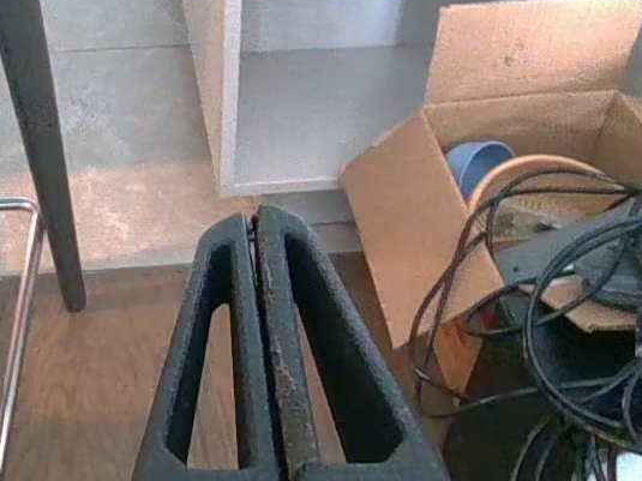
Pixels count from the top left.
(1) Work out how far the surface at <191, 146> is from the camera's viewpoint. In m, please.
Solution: 1.195 m
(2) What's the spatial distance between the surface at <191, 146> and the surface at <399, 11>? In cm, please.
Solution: 37.0 cm
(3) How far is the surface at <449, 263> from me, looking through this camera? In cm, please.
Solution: 75.9 cm
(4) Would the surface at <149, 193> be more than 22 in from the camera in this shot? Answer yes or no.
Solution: yes
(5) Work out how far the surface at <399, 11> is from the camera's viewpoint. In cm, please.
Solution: 119.0 cm
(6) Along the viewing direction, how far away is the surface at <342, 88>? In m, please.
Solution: 1.120 m
